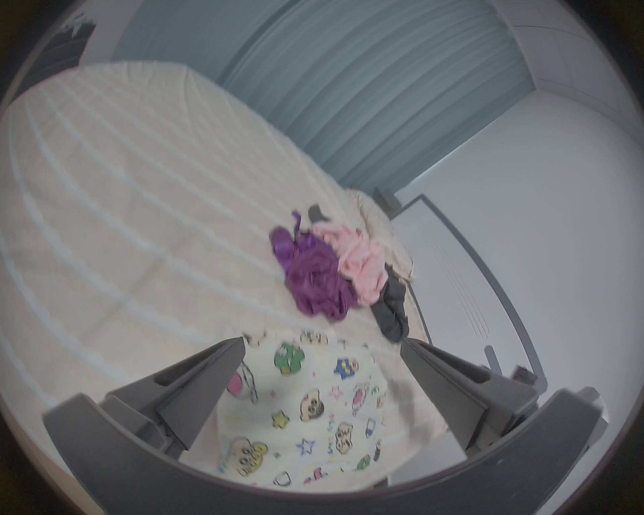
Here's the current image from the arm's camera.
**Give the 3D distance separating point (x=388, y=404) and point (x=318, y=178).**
97.5 centimetres.

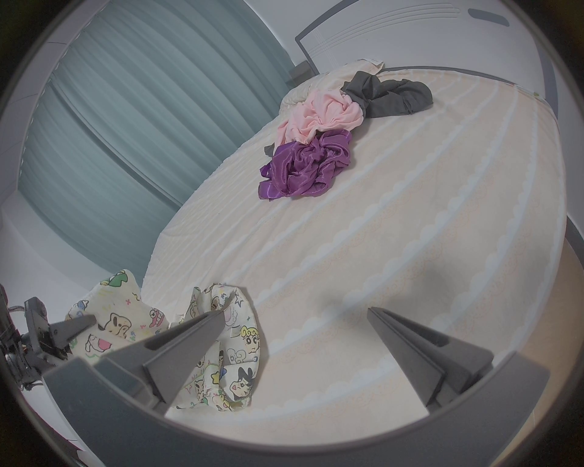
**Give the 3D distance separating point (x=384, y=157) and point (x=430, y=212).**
14.2 centimetres.

